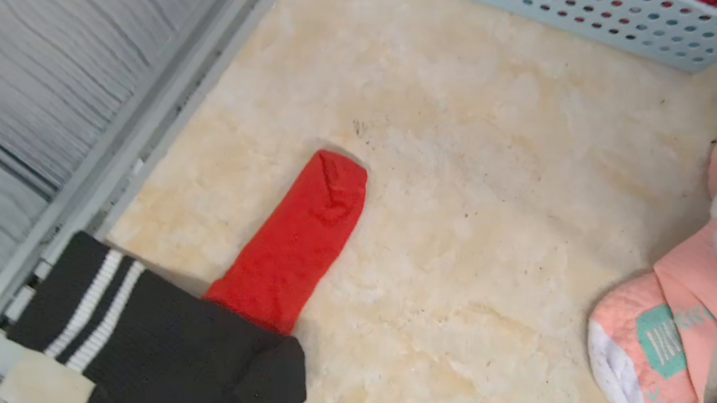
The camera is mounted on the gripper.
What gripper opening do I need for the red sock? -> 0.053 m
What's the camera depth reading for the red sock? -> 0.326 m
